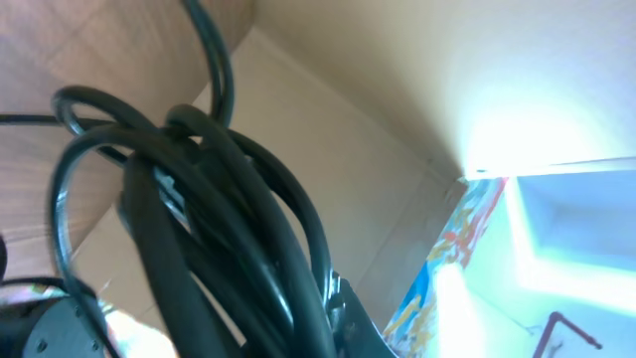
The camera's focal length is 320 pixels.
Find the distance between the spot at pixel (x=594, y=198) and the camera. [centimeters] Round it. around 238 centimetres
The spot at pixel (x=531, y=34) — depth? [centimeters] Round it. around 44 centimetres
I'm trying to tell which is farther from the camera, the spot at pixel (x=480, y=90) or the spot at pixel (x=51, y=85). the spot at pixel (x=480, y=90)
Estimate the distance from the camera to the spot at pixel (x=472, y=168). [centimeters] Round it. around 86 centimetres
